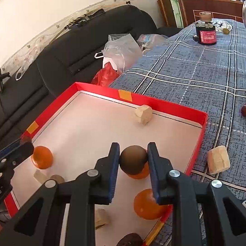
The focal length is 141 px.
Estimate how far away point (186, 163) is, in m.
0.141
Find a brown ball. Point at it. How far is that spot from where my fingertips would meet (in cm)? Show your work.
Where the fingertips would meet: at (133, 151), depth: about 12.9 cm
Brown ball: at (133, 159), depth: about 10.9 cm
Forward = object depth - fingertip depth = 10.9 - 12.9 = -2.0 cm
Right of the fingertips: about 0.0 cm
Down from the fingertips: about 0.1 cm
Distance = sqrt(forward^2 + right^2 + down^2) = sqrt((-2.0)^2 + 0.0^2 + 0.1^2) = 2.0 cm
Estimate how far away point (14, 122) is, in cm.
75.3
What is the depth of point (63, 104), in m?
0.269
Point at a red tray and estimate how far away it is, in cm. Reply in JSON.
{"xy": [196, 134], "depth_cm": 16.0}
